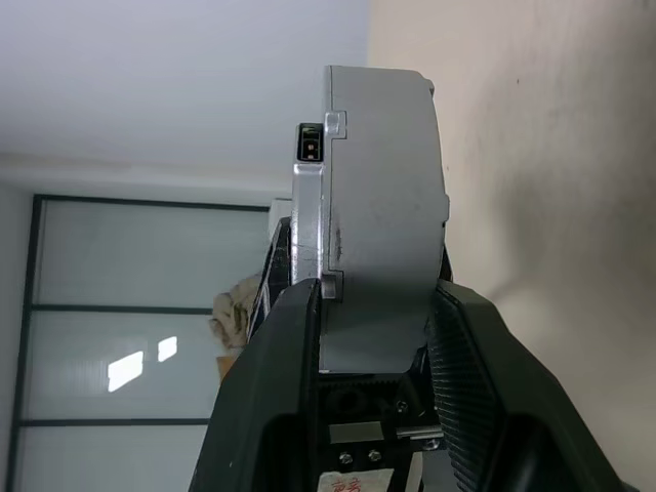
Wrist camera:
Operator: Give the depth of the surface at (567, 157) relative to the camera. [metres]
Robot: The camera is 0.185 m from the surface at (567, 157).
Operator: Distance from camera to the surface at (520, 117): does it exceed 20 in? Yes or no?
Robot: no
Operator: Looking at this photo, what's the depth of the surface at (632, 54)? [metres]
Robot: 0.153 m or so.
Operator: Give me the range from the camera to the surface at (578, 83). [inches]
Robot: Somewhere near 7.1 in.
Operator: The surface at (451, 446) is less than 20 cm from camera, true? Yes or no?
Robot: yes
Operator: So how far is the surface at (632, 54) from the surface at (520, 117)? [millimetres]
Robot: About 70 mm apart.
